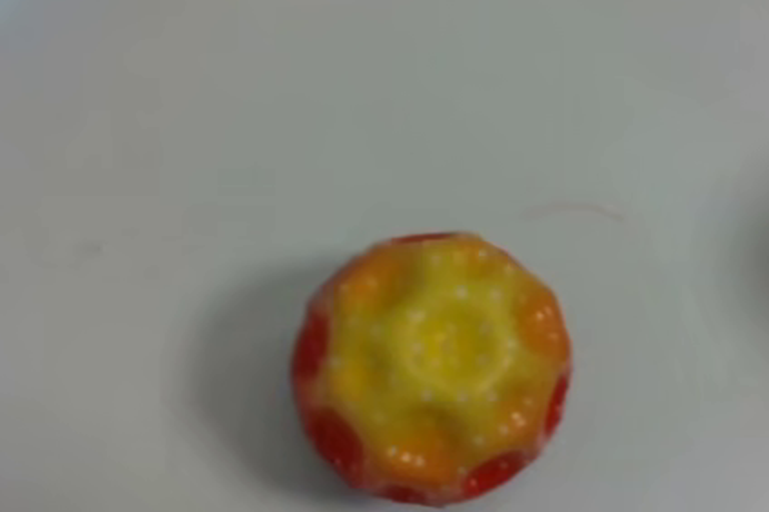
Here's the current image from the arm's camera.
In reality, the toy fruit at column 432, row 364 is 2.6in wide.
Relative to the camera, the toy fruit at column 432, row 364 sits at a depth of 9.5in.
